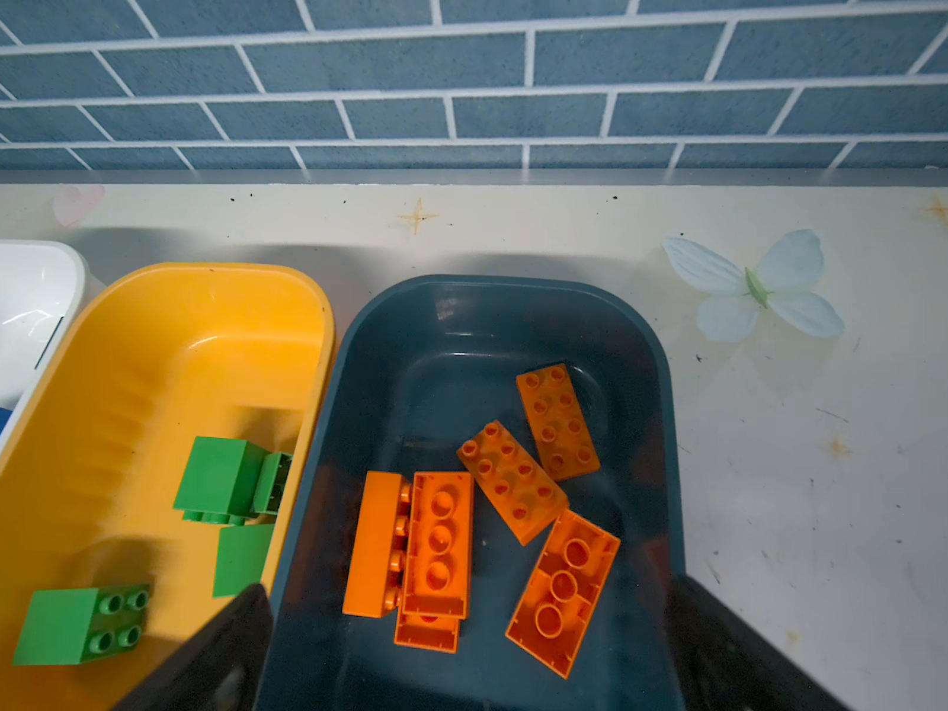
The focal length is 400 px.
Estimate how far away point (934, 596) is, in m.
0.199
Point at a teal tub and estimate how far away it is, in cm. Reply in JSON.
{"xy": [500, 283], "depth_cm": 21.5}
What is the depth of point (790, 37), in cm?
25.5
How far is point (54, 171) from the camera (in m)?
0.424
